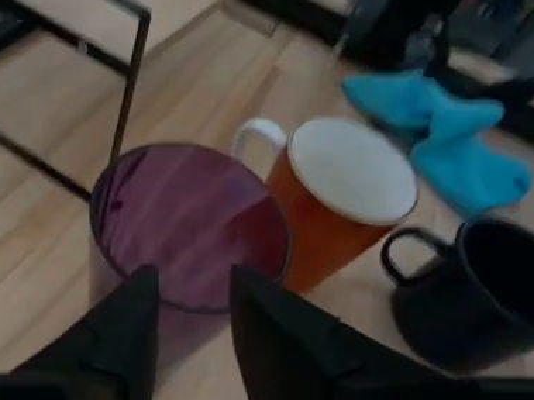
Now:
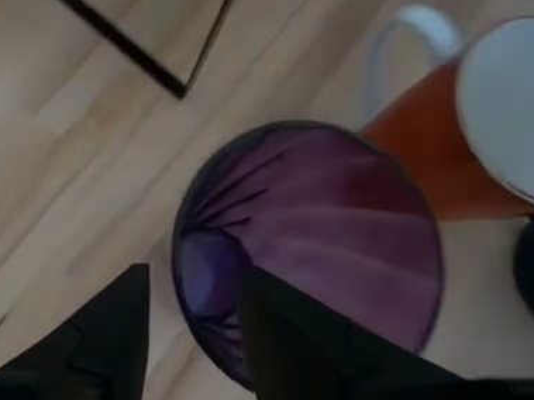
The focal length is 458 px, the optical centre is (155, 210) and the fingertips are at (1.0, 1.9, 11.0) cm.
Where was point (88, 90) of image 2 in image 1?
[22, 206]
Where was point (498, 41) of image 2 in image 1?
[306, 132]
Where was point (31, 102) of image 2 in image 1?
out of view
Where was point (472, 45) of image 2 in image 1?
[292, 135]
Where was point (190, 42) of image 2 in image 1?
[102, 168]
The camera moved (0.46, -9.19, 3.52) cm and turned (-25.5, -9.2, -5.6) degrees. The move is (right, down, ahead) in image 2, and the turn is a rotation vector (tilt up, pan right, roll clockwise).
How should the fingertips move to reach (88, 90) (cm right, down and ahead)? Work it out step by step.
Same point in image 1: (22, 206)
Lens distortion: small
Without the rotation = (22, 206) rotated by (25.5, 9.2, 5.6) degrees = (101, -20)
Disparity in y = -20 - 90 = -110 px
Pixels from centre = -20 - 210 = -230 px
Depth = (focal length * move down - pixels from centre * move ahead) / disparity = (458 * (-9.19) - (-230) * 3.52) / (-110) = (-4209.02 - (-809.6)) / (-110) = -3399.42 / (-110) = 30.9 cm
Right of the camera = (x - centre x) * depth / focal length = (88 - 155) * 30.9 / 458 = -4.5 cm
Down from the camera = (y - centre y) * depth / focal length = (90 - 210) * 30.9 / 458 = -8.1 cm
Offset = (right, down, depth) - fingertips = (-4.5, -8.1, 30.9) - (1.0, 1.9, 11.0) = (-5.5, -10.0, 19.9) cm
Between the fingers? no
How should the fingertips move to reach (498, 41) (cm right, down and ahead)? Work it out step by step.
Same point in image 1: (306, 132)
Lens distortion: small
Without the rotation = (306, 132) rotated by (25.5, 9.2, 5.6) degrees = (457, -105)
Disparity in y = -105 - 41 = -146 px
Pixels from centre = -105 - 210 = -315 px
Depth = (focal length * move down - pixels from centre * move ahead) / disparity = (458 * (-9.19) - (-315) * 3.52) / (-146) = (-4209.02 - (-1108.8)) / (-146) = -3100.22 / (-146) = 21.2 cm
Right of the camera: about 16.1 cm
Down from the camera: about -7.9 cm
Offset = (right, down, depth) - fingertips = (16.1, -7.9, 21.2) - (1.0, 1.9, 11.0) = (15.1, -9.8, 10.2) cm
Between the fingers? no
